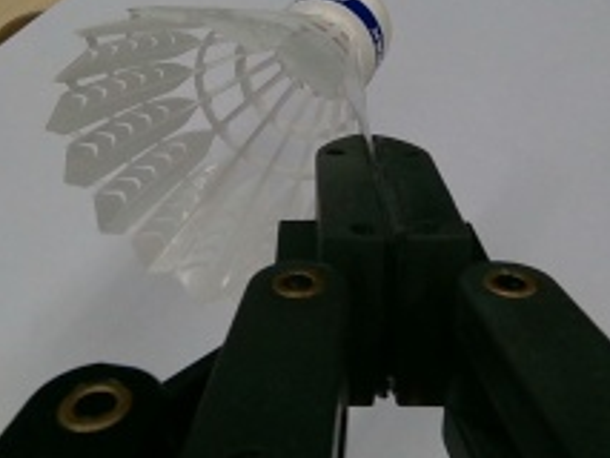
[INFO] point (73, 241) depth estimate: 26.6 centimetres.
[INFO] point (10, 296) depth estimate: 25.3 centimetres.
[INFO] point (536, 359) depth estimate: 6.2 centimetres.
